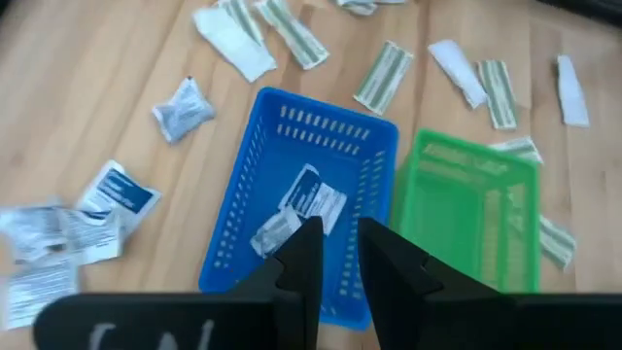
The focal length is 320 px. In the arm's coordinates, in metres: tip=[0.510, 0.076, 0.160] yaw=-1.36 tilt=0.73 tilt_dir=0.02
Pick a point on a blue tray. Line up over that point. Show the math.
Blue tray: pixel (303, 131)
Where the gripper would land: (295, 271)
Error right in the picture ≈ 0.002 m
Error up in the picture ≈ 0.114 m
Picture right, in the arm's axes = (cos(yaw), sin(yaw)) = (cos(-1.36), sin(-1.36)) = (0.209, -0.978)
Picture up, in the arm's axes = (-sin(yaw), cos(yaw)) = (0.978, 0.209)
Move = error right · picture right + error up · picture up = 0.002 · (0.209, -0.978) + 0.114 · (0.978, 0.209) = (0.112, 0.022) m
Target = tip + move = (0.510, 0.076) + (0.112, 0.022) = (0.622, 0.098) m
Distance to move = √(0.112² + 0.022²) = 0.114 m
Lined up before the move (within 0.02 m)? 0.114 ≥ 0.02, so no
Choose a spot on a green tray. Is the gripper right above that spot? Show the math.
Green tray: pixel (465, 213)
Where the gripper would land: (295, 271)
Error right in the picture ≈ 0.162 m
Error up in the picture ≈ 0.054 m
Picture right, in the arm's axes = (cos(yaw), sin(yaw)) = (cos(-1.36), sin(-1.36)) = (0.209, -0.978)
Picture up, in the arm's axes = (-sin(yaw), cos(yaw)) = (0.978, 0.209)
Move = error right · picture right + error up · picture up = 0.162 · (0.209, -0.978) + 0.054 · (0.978, 0.209) = (0.087, -0.147) m
Target = tip + move = (0.510, 0.076) + (0.087, -0.147) = (0.597, -0.071) m
Distance to move = √(0.087² + (-0.147)²) = 0.171 m
Lined up (within 0.02 m)? 0.171 ≥ 0.02, so no
